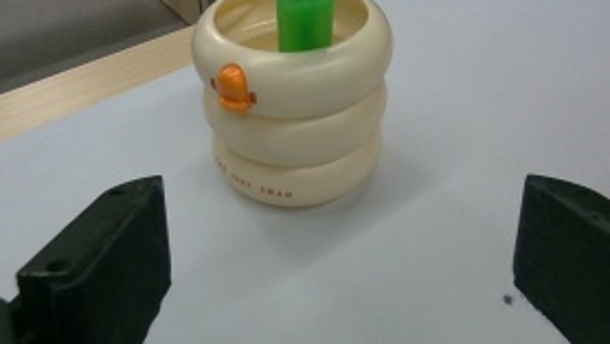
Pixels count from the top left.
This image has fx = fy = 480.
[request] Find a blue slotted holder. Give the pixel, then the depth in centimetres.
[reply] Not in view
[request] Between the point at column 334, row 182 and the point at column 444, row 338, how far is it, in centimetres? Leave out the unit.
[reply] 9.7
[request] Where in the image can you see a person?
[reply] Not in this picture
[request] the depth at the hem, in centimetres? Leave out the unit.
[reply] No hem in view
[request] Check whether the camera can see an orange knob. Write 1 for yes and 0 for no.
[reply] 1
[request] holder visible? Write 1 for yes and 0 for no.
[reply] 1
